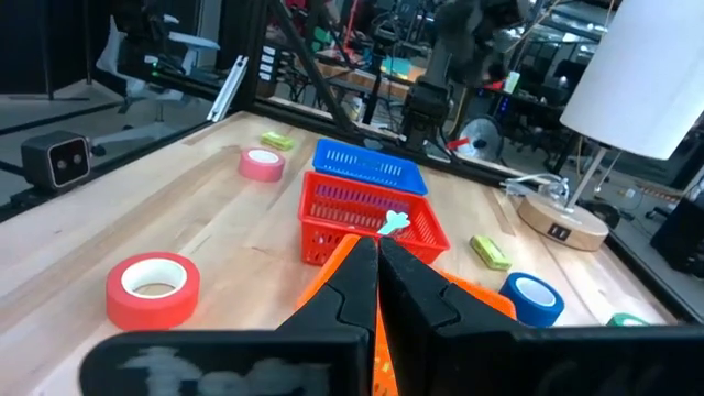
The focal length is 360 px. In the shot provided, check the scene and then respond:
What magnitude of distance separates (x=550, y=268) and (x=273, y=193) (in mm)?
394

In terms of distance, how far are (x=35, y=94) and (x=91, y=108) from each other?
0.367 m

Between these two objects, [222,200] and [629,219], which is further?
[629,219]

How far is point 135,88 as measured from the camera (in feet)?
6.858

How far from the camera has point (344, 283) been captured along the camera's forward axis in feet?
0.246

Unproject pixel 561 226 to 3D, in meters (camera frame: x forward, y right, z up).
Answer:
(0.572, 0.339, -0.046)

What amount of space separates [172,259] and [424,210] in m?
0.272

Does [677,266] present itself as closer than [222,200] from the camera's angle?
No

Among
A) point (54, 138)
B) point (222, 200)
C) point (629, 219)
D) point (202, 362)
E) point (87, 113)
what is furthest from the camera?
point (629, 219)

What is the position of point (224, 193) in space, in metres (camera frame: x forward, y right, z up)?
(0.442, -0.154, 0.005)

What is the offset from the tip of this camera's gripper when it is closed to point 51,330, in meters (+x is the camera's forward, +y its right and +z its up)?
(0.124, -0.207, -0.069)

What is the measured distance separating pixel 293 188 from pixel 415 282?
1.430 feet

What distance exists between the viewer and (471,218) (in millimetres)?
573

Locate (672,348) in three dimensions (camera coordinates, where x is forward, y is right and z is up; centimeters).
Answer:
(3.5, 3.2, -1.5)

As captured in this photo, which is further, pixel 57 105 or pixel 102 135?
pixel 57 105

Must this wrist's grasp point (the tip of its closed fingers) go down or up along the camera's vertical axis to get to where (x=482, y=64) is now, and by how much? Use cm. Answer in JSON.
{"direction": "up", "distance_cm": 21.1}

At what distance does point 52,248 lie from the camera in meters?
0.292

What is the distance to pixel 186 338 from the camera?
3.5cm

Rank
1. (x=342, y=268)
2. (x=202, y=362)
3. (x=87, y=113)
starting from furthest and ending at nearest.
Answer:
(x=87, y=113)
(x=342, y=268)
(x=202, y=362)

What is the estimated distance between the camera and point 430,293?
0.227 feet

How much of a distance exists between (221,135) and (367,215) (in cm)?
30.9

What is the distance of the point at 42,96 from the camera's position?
2.473 metres

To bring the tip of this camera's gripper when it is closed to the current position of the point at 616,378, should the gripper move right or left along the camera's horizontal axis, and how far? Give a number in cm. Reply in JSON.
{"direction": "right", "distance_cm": 1.7}

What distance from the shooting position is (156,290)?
27.1 centimetres

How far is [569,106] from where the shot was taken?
0.565 meters

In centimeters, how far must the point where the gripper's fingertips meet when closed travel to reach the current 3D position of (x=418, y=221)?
32.5

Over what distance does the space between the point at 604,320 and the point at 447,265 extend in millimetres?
192
